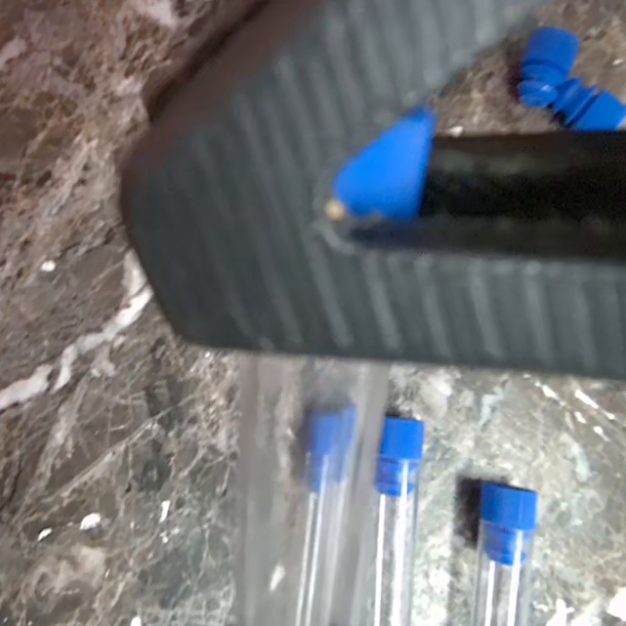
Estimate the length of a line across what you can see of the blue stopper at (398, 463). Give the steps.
True size: about 2.0 cm
Opposite edges: (393, 495), (406, 419)
Apparent size = sqrt((406 - 393)^2 + (495 - 419)^2) = 77 px
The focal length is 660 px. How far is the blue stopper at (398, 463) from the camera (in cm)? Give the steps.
Depth = focal length * true size / apparent size = 660 * 2.0 / 77 = 17.1 cm
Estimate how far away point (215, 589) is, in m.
0.181
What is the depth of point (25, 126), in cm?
18.3
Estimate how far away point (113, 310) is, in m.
0.183
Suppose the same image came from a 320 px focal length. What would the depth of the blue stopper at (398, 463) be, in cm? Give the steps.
Depth = focal length * true size / apparent size = 320 * 2.0 / 77 = 8.3 cm
